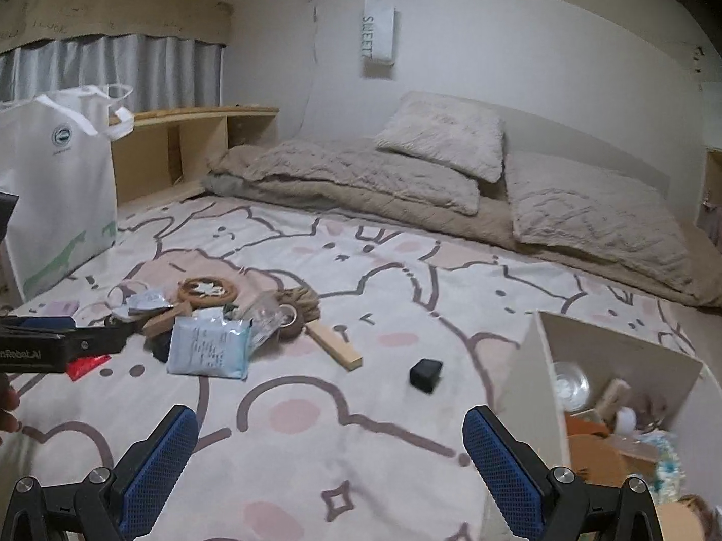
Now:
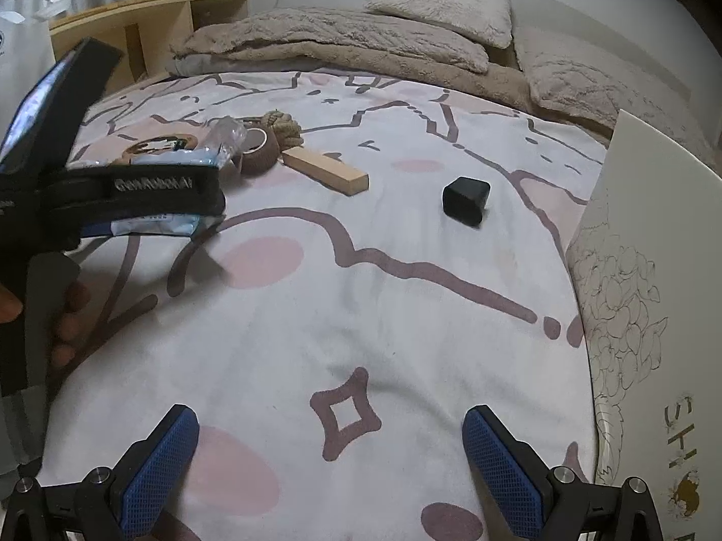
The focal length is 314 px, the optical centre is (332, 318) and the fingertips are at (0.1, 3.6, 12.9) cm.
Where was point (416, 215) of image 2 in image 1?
[390, 388]
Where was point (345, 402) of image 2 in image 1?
[338, 496]
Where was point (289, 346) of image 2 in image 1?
[310, 467]
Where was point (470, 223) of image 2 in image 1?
[425, 390]
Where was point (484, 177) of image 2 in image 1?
[445, 349]
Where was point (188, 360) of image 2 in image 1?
[253, 468]
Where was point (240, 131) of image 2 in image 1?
[279, 314]
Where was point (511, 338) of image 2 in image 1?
[434, 465]
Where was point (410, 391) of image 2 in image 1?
[371, 493]
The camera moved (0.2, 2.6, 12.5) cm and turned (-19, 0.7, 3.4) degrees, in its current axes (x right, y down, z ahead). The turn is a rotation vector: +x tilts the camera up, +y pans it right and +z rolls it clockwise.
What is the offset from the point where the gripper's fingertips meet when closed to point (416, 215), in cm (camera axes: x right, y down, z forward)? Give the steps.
In image 1: (390, 388)
Lens distortion: too large to triangulate
Depth ≈ 18.3 cm
Right of the camera ≈ 5.2 cm
Down from the camera ≈ -6.4 cm
From the fingertips = (right, down, depth) - fingertips = (5.2, -6.4, 18.3) - (0.1, 3.6, 12.9) = (5.1, -10.0, 5.4) cm
Between the fingers? no
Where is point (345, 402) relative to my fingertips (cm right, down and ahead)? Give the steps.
In image 1: (338, 496)
Lens distortion: too large to triangulate
Depth ≈ 11.1 cm
Right of the camera = (x - centre x) * depth / focal length = (345 - 332) * 11.1 / 314 = 0.5 cm
Down from the camera = (y - centre y) * depth / focal length = (402 - 318) * 11.1 / 314 = 3.0 cm
From the fingertips = (right, down, depth) - fingertips = (0.5, 3.0, 11.1) - (0.1, 3.6, 12.9) = (0.4, -0.6, -1.8) cm
Between the fingers? maybe
